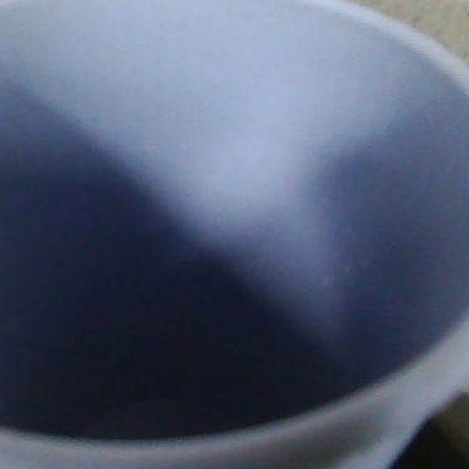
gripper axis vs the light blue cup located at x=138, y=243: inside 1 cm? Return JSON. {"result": false}
